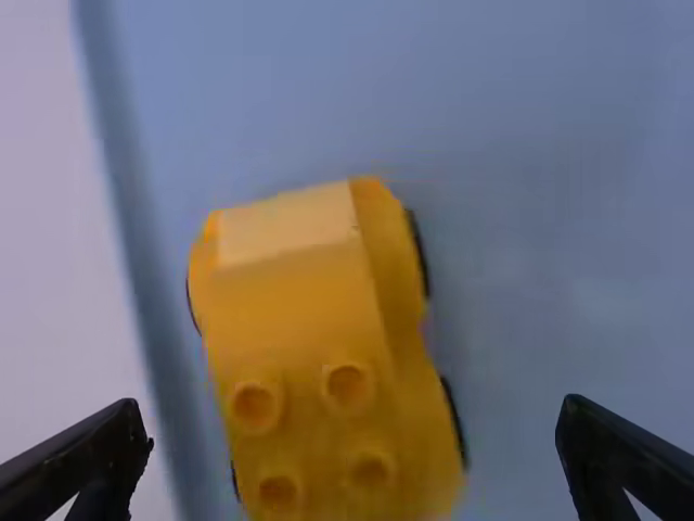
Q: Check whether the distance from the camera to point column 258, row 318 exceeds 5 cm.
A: yes
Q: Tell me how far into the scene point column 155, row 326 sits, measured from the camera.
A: I'd say 14.2 cm.
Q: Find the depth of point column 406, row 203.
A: Close to 13.7 cm.
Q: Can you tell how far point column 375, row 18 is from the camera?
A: I'd say 13.5 cm.
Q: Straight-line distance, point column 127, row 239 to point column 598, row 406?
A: ~14.1 cm
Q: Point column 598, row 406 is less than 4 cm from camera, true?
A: no
